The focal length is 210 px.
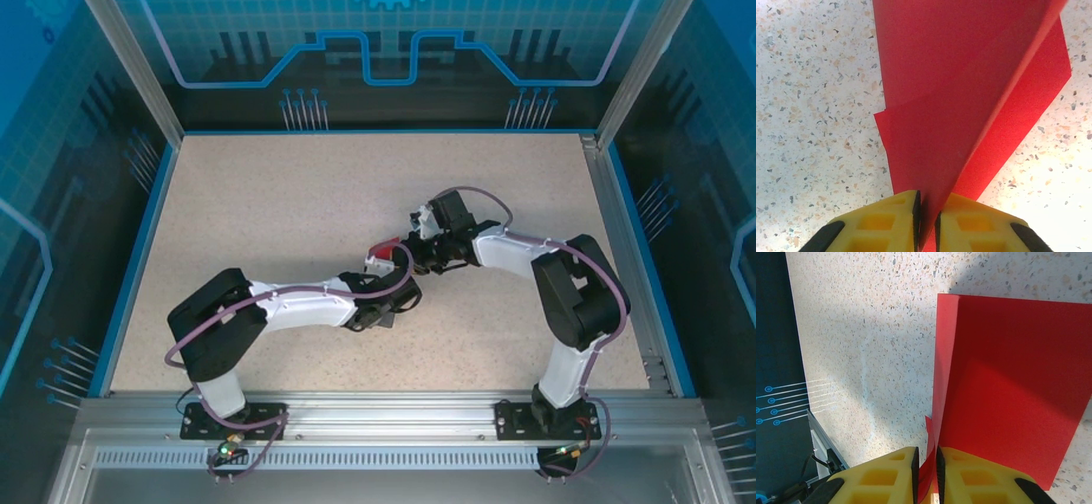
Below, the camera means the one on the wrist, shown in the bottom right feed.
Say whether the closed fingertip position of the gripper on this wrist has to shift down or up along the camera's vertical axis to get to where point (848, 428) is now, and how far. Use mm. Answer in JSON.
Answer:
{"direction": "down", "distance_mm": 54}

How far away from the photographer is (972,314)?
4.11 inches

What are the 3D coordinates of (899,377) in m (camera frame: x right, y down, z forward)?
(-0.026, -0.003, 0.211)

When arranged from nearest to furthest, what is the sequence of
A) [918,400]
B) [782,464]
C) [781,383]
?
[918,400] → [781,383] → [782,464]

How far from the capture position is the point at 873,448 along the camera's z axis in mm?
299

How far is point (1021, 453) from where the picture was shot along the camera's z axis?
11.6 cm

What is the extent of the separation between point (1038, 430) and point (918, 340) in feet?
0.374

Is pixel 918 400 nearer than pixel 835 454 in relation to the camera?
Yes

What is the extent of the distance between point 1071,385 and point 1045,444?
3.5 cm

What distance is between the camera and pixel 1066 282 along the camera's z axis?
0.301ft

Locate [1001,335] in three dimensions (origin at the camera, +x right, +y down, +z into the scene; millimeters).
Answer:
(38, -22, 101)

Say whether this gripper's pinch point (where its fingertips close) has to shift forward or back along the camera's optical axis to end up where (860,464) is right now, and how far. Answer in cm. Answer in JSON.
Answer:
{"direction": "back", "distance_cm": 2.2}

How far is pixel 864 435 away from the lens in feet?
1.049

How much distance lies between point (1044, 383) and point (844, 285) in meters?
0.268

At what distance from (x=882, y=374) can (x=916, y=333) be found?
0.262ft

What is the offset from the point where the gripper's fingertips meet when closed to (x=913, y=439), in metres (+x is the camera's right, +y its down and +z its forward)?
(-0.013, 0.027, 0.121)

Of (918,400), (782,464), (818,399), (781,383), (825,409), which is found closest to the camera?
(918,400)

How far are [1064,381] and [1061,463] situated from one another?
0.046 metres

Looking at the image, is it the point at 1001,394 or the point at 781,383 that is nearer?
the point at 1001,394

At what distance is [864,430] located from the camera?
0.315 m

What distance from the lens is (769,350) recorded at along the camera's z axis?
53.8cm

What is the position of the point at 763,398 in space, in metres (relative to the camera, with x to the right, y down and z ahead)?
(-0.448, 0.050, 0.565)

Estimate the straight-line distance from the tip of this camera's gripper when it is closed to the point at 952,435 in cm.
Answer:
4.2

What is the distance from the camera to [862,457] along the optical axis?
0.349m

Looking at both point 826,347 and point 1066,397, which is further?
point 826,347

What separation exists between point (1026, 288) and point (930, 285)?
0.241 ft

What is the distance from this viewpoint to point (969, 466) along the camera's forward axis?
69 mm
